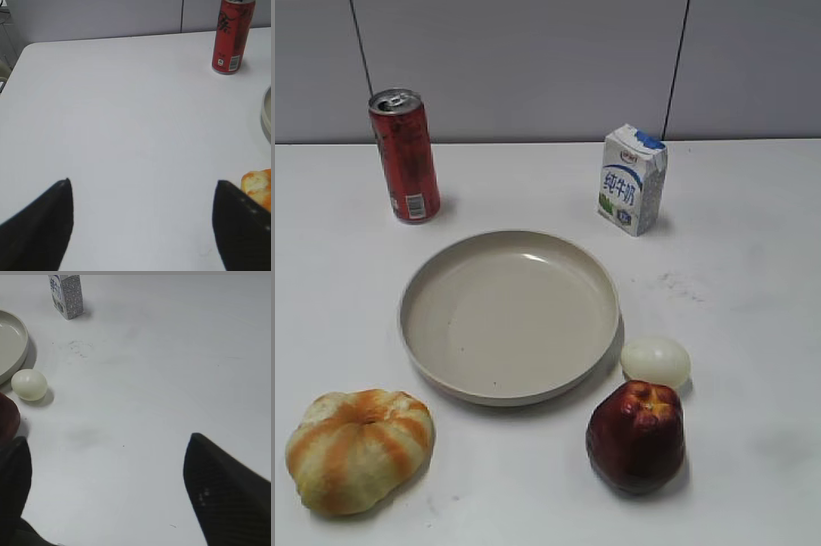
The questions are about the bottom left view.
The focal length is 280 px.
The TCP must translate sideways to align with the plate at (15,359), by 14.5 cm left.
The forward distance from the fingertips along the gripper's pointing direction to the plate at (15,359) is 34.2 cm.
